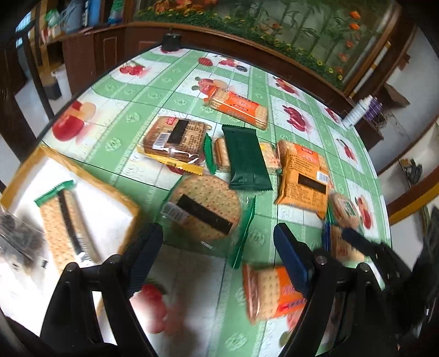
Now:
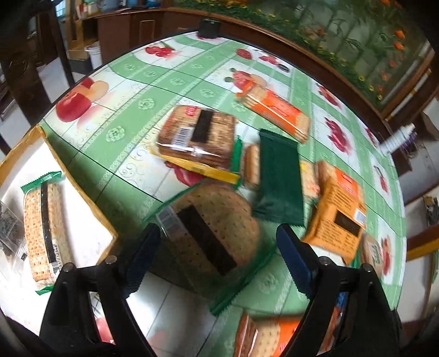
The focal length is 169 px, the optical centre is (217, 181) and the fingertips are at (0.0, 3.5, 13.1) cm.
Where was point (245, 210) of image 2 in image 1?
[222, 184]
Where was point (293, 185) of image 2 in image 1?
[258, 162]
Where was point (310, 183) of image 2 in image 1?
[271, 158]
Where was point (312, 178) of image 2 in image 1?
[272, 154]
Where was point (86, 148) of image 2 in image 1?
[90, 159]
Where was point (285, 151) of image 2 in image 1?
[246, 138]
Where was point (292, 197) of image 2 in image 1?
[258, 171]
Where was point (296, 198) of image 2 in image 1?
[261, 170]
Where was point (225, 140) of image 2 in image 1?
[194, 141]
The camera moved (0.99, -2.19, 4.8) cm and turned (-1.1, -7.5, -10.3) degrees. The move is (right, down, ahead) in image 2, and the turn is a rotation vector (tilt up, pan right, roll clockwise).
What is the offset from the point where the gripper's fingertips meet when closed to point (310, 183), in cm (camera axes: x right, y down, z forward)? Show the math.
Same point in image 1: (271, 158)
Lens distortion: too large to triangulate
Estimated depth: about 16.2 cm
Right of the camera: about 10.0 cm
Down from the camera: about 0.2 cm
Offset = (right, down, depth) - fingertips = (10.0, 0.2, 16.2) - (0.0, 3.5, 13.1) = (10.0, -3.3, 3.1) cm
Would the fingertips close on that exact spot? no
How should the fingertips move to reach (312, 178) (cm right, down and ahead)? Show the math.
Same point in image 1: (272, 154)
Lens distortion: noticeable, but triangulation still works here
Corrected for the turn = (272, 154) rotated by (1.1, 7.5, 10.3) degrees = (302, 162)
Shift in y = 162 - 178 = -16 px
Pixels from centre = 162 - 181 = -19 px
Depth = (focal length * move down - pixels from centre * move ahead) / shift = (169 * (-2.19) - (-19) * 4.8) / (-16) = (-370.11 - (-91.2)) / (-16) = -278.91 / (-16) = 17.4 cm
Right of the camera: about 11.1 cm
Down from the camera: about -0.3 cm
Offset = (right, down, depth) - fingertips = (11.1, -0.3, 17.4) - (0.0, 3.5, 13.1) = (11.1, -3.8, 4.3) cm
Would the fingertips close on that exact spot? no
